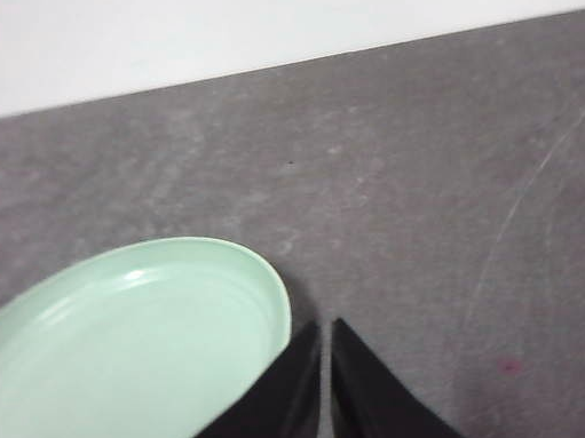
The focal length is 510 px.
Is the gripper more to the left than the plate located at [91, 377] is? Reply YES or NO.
NO.

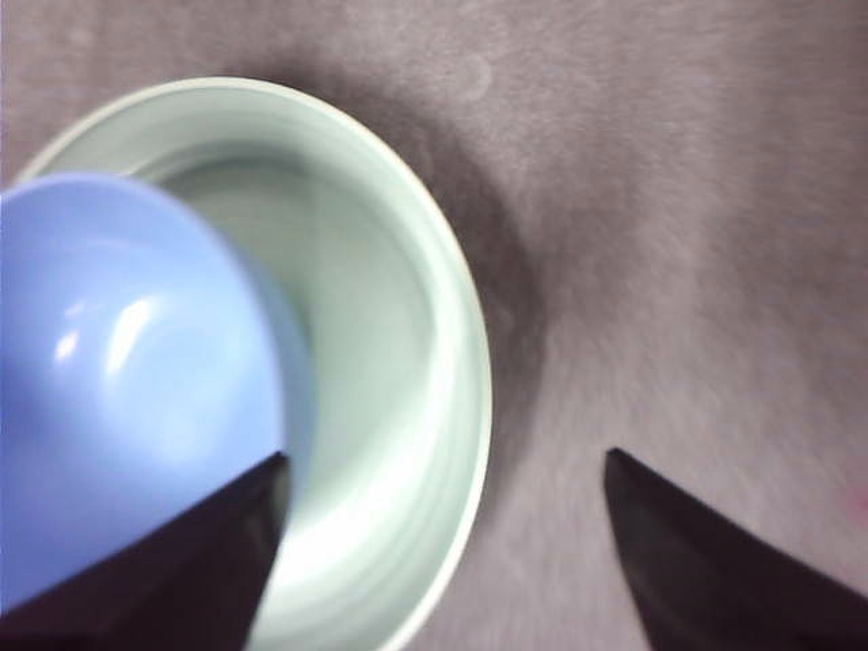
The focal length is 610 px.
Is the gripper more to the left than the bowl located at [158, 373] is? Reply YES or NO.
NO.

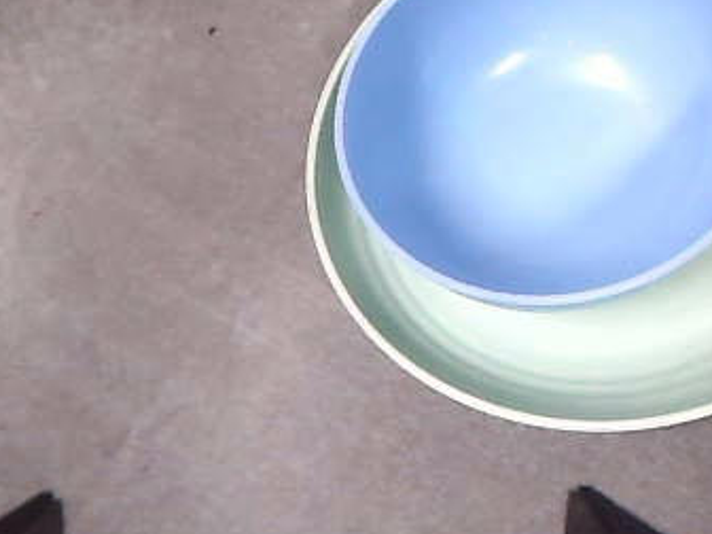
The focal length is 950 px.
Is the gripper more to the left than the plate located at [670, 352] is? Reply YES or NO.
YES.

